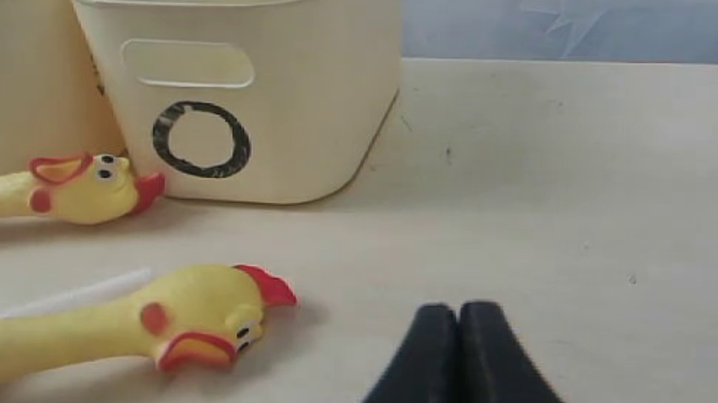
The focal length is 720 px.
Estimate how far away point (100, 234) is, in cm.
46.7
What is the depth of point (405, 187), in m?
0.506
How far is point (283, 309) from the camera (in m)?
0.403
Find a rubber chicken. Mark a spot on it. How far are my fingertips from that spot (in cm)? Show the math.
Where the fingertips would meet: at (455, 354), depth: about 12.0 cm
Rubber chicken: at (86, 188), depth: about 44.7 cm
Ahead = object depth - fingertip depth = 44.7 - 12.0 = 32.7 cm
Right of the fingertips: about -22.7 cm
Down from the fingertips: about -1.5 cm
Straight-line distance = sqrt(ahead^2 + right^2 + down^2) = sqrt(32.7^2 + (-22.7)^2 + (-1.5)^2) = 39.8 cm
